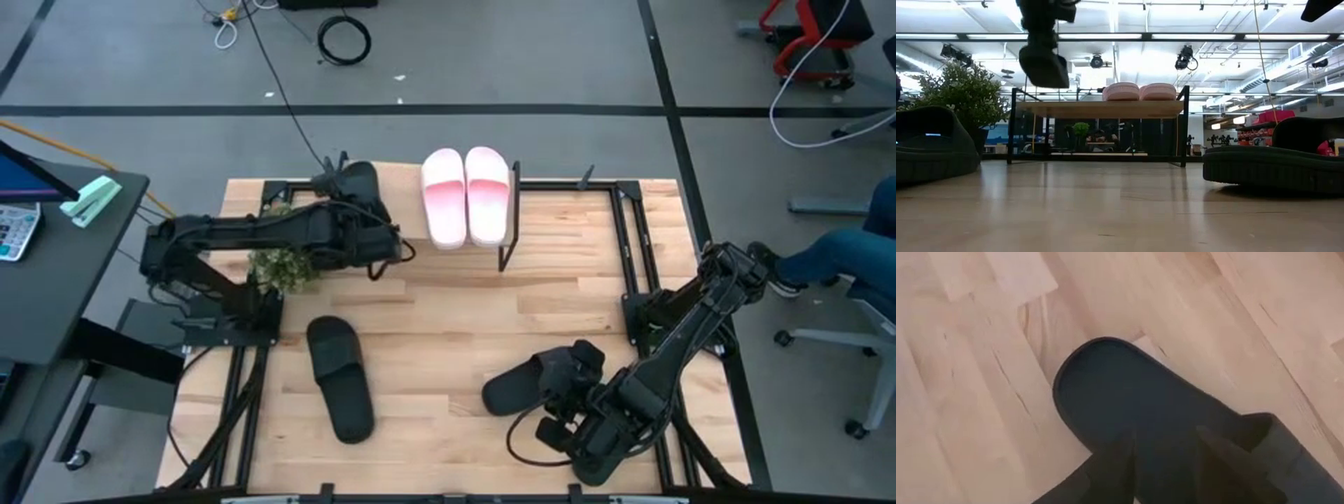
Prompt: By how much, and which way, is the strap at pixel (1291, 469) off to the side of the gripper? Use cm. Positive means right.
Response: +8.2

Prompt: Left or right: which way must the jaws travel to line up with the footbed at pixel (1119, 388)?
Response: left

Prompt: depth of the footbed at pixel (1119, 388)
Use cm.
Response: 24.9

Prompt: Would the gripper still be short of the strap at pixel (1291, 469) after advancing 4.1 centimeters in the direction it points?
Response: Yes.

